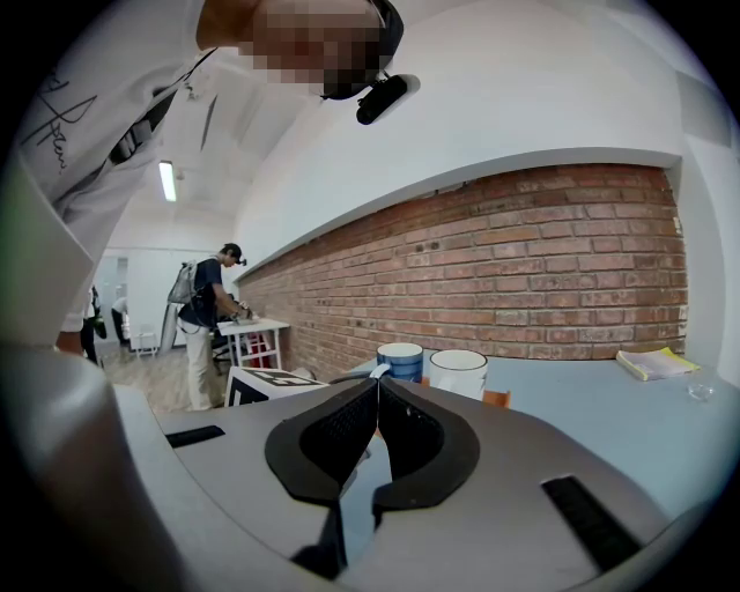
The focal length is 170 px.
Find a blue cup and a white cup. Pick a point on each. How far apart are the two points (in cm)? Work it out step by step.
Blue cup: at (405, 359), depth ≈ 24.9 cm
White cup: at (458, 370), depth ≈ 18.6 cm
Difference in the image plane ≈ 5.4 cm
Depth difference = 24.9 − 18.6 = 6.3 cm
Total distance = √(difference in the image plane² + depth difference²) = √(5.4² + 6.3²) = 8.3 cm
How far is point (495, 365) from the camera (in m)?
0.488
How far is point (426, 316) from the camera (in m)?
0.718
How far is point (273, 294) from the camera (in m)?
1.820
